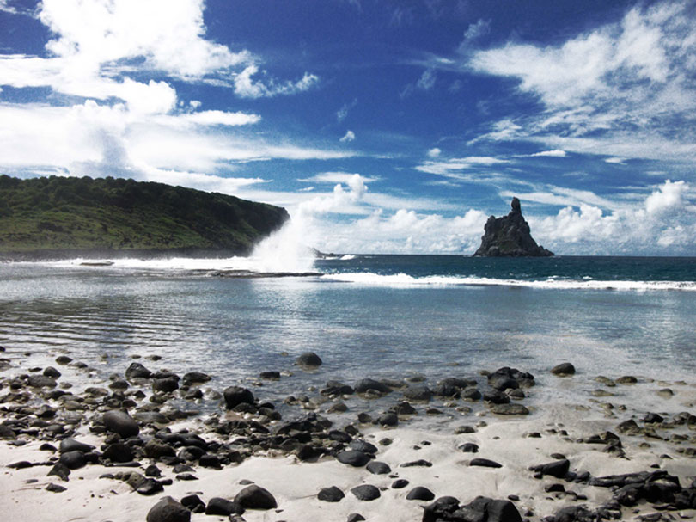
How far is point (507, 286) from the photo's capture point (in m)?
61.1

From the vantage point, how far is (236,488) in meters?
6.56

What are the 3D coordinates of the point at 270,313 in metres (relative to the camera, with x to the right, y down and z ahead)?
(-5.00, 3.37, 29.86)

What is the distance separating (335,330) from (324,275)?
5627 centimetres

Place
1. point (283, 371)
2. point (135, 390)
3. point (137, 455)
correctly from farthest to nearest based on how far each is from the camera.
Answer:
point (283, 371)
point (135, 390)
point (137, 455)

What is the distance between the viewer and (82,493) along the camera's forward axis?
6.27 m

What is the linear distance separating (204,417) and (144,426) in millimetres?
1218

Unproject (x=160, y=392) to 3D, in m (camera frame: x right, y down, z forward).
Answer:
(-4.84, 3.39, 11.98)

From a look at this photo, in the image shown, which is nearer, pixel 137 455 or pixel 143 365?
pixel 137 455

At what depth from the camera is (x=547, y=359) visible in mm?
16891

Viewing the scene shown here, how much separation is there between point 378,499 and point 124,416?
539cm

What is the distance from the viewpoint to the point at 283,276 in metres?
73.7

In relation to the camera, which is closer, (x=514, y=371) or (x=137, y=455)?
(x=137, y=455)

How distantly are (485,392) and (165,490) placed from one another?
8.33m

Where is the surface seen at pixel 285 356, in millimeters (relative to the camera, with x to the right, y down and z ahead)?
(-2231, 3416, 16641)

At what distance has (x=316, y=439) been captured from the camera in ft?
28.3

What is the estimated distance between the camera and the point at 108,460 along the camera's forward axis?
24.4ft

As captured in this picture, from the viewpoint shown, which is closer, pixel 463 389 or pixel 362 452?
pixel 362 452

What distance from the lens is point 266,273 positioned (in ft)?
246

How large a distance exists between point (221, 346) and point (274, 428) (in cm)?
1026

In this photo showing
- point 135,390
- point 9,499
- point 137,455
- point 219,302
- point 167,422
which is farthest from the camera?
point 219,302

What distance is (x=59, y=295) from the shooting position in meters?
39.4

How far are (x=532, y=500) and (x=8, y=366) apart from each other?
50.8ft
